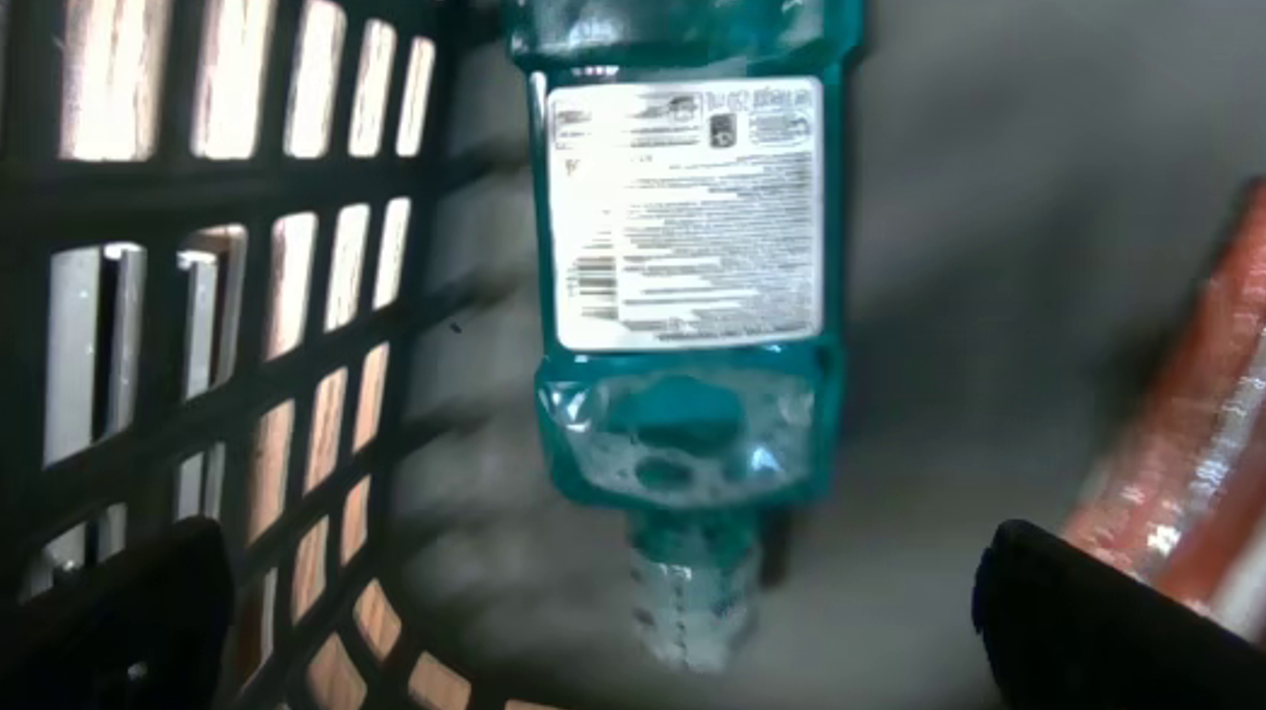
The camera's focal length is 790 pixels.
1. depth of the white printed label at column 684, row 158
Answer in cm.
18.6
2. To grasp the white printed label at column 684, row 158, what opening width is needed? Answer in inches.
2.6
